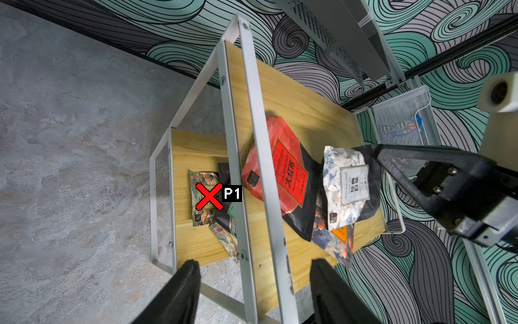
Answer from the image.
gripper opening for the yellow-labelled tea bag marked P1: 4.6 cm
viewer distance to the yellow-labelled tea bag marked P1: 29.1 cm
